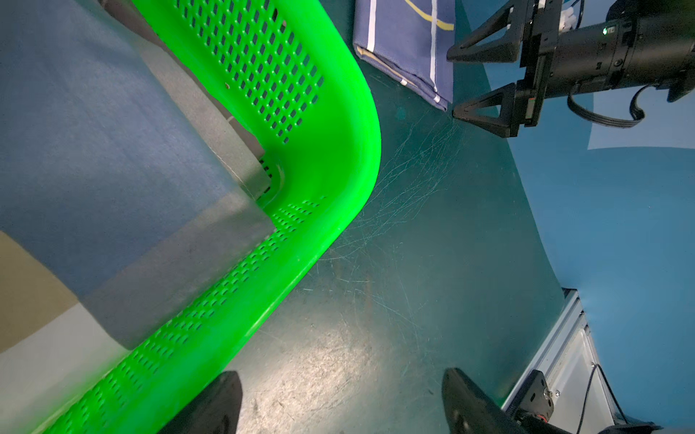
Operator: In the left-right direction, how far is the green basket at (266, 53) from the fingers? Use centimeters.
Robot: left by 5.1 centimeters
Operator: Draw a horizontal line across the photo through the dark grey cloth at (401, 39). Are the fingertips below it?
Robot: yes
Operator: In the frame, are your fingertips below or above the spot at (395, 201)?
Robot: below
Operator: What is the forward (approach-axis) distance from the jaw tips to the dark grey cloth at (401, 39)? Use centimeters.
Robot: approximately 29.2 centimeters
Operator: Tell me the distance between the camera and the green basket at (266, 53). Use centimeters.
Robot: approximately 16.0 centimeters
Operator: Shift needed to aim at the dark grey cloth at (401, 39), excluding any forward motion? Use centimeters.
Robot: right by 6.9 centimeters, up by 14.0 centimeters
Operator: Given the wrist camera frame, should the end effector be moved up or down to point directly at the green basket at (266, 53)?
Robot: up
